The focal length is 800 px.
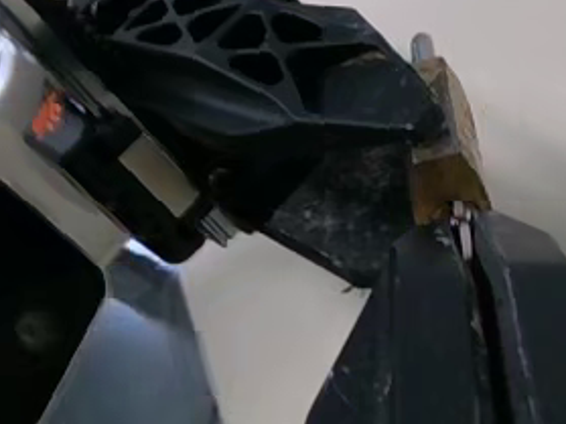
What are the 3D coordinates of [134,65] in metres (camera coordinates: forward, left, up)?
(0.146, 0.026, 0.026)

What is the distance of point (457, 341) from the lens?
0.067 metres

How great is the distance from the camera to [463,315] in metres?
0.070

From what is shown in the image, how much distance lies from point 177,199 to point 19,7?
0.047 m

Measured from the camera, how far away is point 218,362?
1.165 feet

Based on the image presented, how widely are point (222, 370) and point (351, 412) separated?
0.291m

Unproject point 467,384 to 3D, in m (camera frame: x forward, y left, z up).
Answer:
(0.063, -0.015, -0.014)

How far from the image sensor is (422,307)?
71mm

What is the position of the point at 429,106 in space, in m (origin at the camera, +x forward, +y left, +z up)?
(0.104, -0.019, 0.014)

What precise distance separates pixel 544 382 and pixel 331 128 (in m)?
0.055

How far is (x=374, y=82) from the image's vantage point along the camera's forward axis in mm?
111

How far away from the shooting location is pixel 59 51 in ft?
0.480

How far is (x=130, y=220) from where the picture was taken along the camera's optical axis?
0.166 metres

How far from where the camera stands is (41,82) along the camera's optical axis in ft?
0.542

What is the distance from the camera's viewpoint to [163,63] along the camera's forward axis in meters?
0.137

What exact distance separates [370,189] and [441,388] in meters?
0.086
